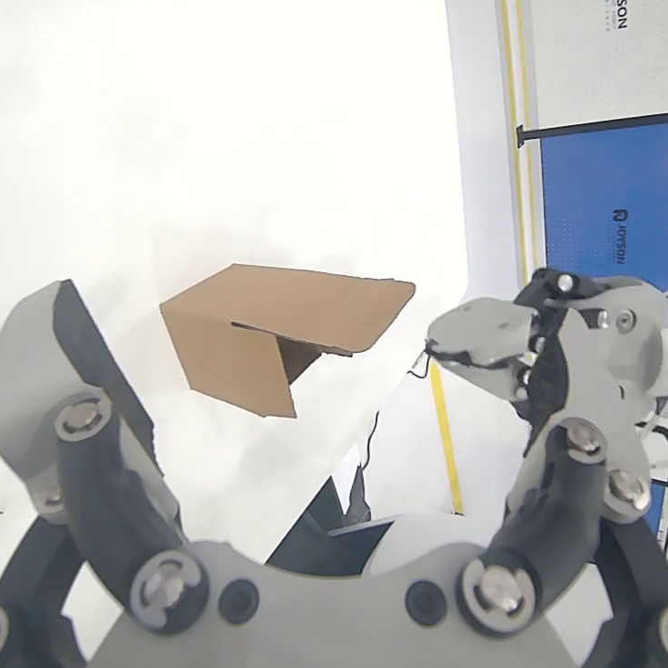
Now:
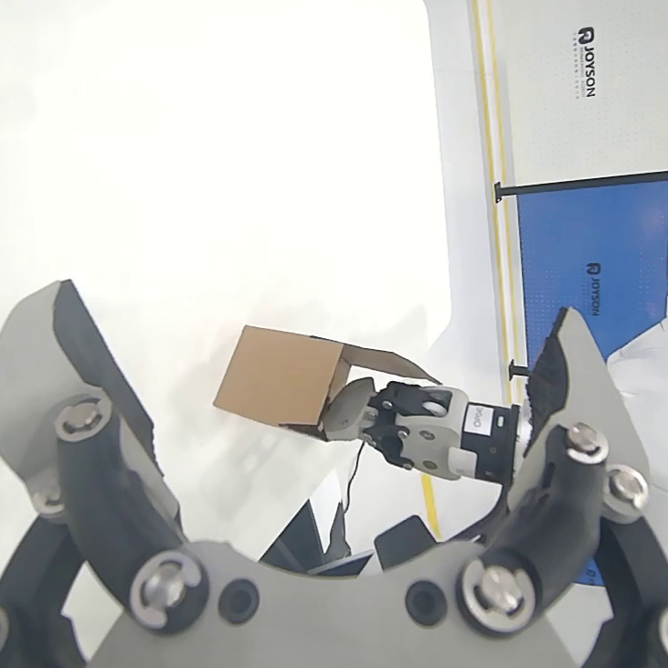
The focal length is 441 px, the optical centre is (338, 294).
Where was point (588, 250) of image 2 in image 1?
[614, 196]
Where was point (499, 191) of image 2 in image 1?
[521, 135]
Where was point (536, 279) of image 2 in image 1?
[559, 226]
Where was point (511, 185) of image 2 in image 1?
[534, 127]
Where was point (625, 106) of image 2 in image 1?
[659, 37]
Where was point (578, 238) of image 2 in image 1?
[605, 183]
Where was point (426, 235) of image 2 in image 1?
[441, 207]
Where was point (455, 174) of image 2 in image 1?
[474, 120]
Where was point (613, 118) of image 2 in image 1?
[645, 51]
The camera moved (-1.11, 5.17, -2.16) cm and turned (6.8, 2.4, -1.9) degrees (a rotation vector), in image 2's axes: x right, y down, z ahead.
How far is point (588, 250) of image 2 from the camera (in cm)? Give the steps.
Same point in image 1: (614, 196)
Lens distortion: too large to triangulate
Estimated depth: about 298.0 cm
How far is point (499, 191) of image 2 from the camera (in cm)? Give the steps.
Same point in image 1: (521, 135)
Lens distortion: small
With the camera's turn undone = (521, 135) rotated by (-6.8, -2.4, 1.9) degrees = (498, 199)
Disparity in y = 199 - 191 = 8 px, too small to triangulate
Estimated depth: about 318.4 cm
